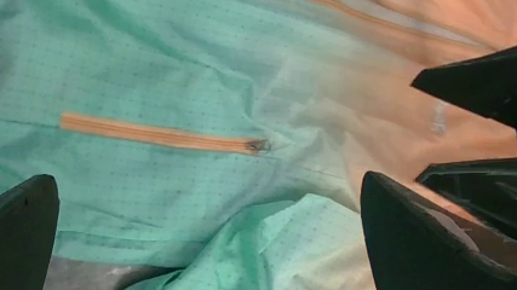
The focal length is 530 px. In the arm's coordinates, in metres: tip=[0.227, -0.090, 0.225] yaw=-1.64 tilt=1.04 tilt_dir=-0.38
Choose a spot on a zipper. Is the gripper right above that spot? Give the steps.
Zipper: pixel (165, 137)
Where the gripper would land: (59, 170)
Gap right in the picture ≈ 0.073 m
Gap up in the picture ≈ 0.022 m
Picture right, in the arm's axes = (cos(yaw), sin(yaw)) = (cos(-1.64), sin(-1.64)) = (-0.069, -0.998)
Picture up, in the arm's axes = (-sin(yaw), cos(yaw)) = (0.998, -0.069)
Move = gap right × picture right + gap up × picture up = 0.073 × (-0.069, -0.998) + 0.022 × (0.998, -0.069) = (0.017, -0.074) m
New position = tip + move = (0.227, -0.090) + (0.017, -0.074) = (0.244, -0.164) m
Distance to move = √(0.017² + (-0.074)²) = 0.076 m
Lined up (within 0.02 m)? 0.076 ≥ 0.02, so no
